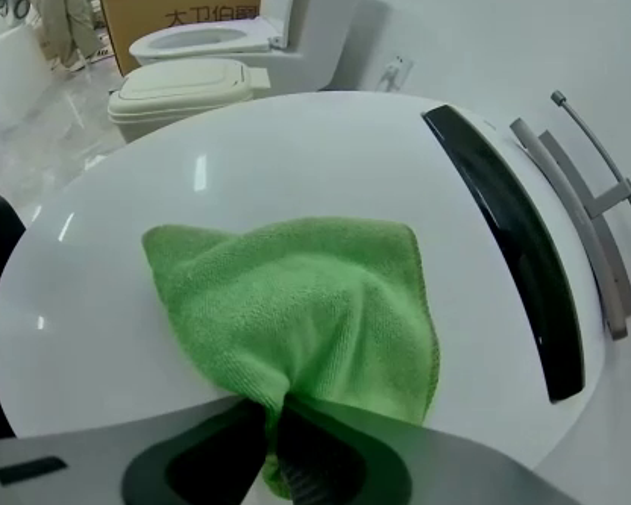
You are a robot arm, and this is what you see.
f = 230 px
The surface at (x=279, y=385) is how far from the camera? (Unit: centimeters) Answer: Close to 8.9 cm.
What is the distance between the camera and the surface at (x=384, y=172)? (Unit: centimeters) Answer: It's roughly 18.3 cm from the lens.
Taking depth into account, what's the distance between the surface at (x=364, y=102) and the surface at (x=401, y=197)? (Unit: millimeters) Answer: Around 138 mm, point to point.
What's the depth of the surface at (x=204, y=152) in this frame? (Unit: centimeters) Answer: Roughly 17.4 cm.
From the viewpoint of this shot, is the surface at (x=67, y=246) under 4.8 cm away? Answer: No
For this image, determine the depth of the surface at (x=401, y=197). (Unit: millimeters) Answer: I'd say 172 mm.
